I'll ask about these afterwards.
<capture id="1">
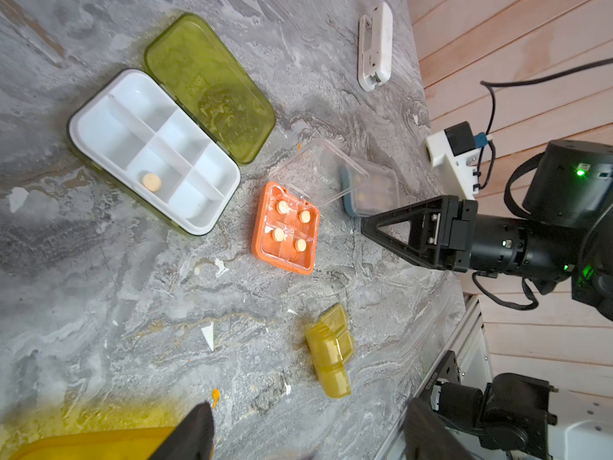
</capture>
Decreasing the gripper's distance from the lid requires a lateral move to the left.
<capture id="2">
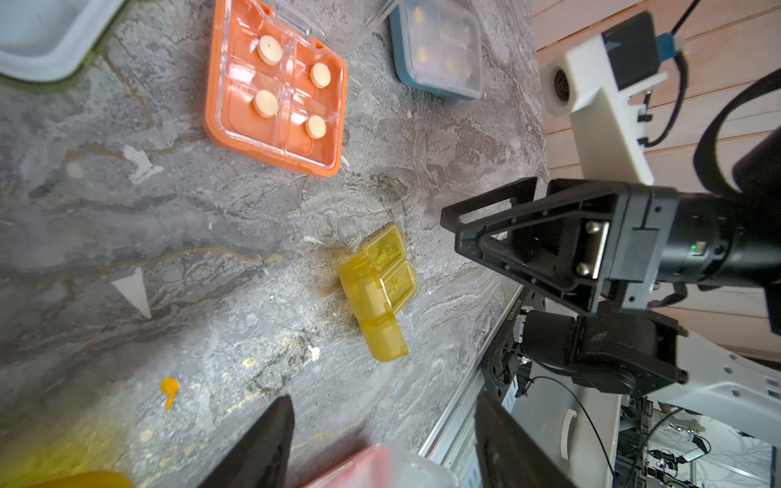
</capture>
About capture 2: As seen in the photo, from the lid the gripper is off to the right.
